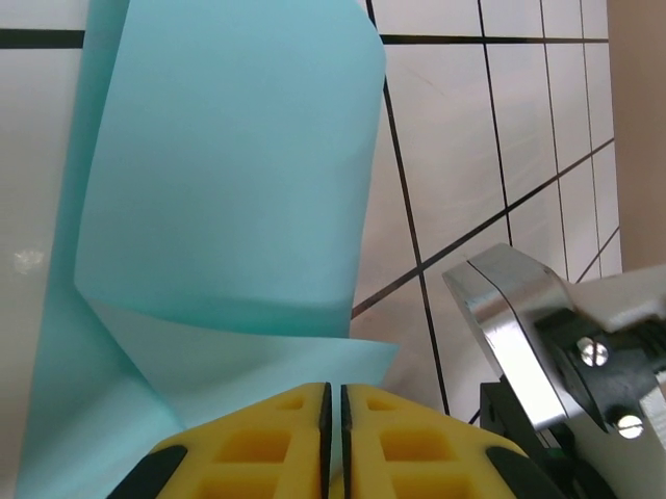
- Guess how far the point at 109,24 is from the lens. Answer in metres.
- 0.099 metres
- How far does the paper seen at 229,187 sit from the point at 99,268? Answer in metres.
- 0.042 metres
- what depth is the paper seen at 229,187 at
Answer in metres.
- 0.122 metres
